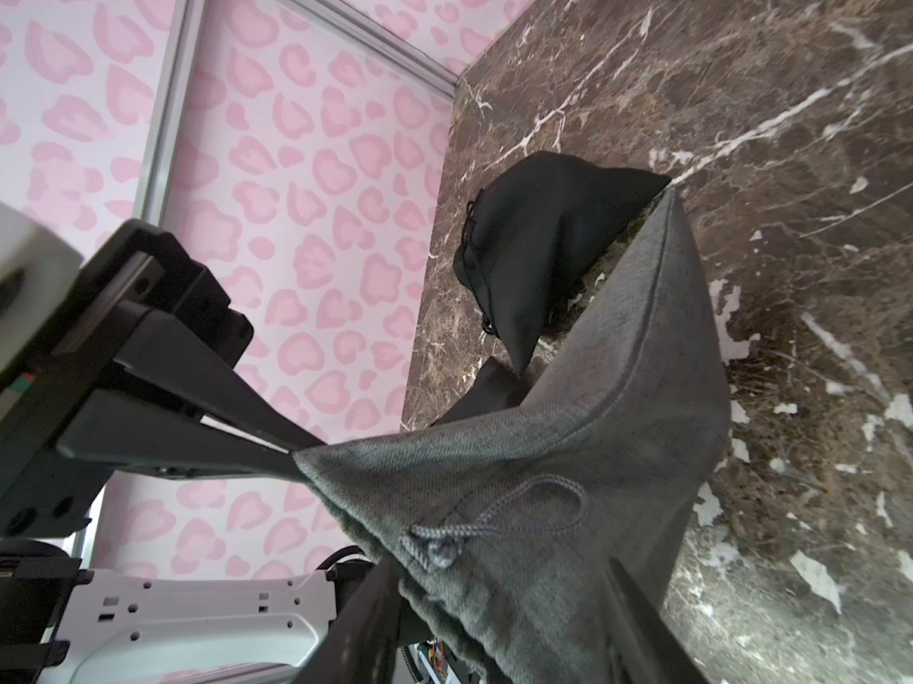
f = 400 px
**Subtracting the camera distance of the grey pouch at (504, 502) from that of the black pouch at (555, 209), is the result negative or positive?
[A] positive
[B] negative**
[A] positive

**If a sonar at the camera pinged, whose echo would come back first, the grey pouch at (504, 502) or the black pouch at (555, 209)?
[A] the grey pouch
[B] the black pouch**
[A] the grey pouch

